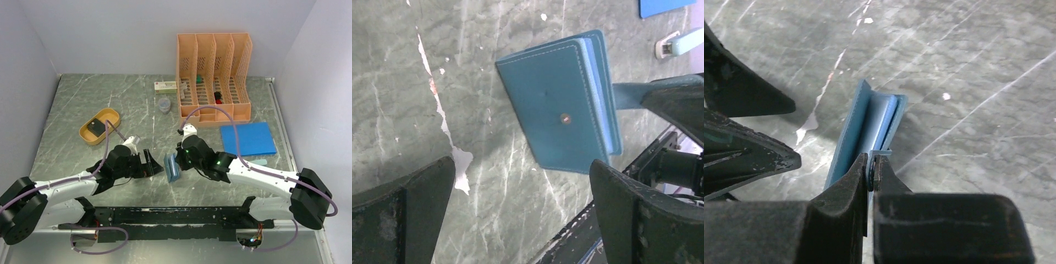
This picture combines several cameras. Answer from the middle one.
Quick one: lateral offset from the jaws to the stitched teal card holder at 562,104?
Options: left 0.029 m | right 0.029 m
right 0.029 m
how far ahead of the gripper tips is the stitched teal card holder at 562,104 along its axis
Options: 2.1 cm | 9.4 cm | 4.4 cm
4.4 cm
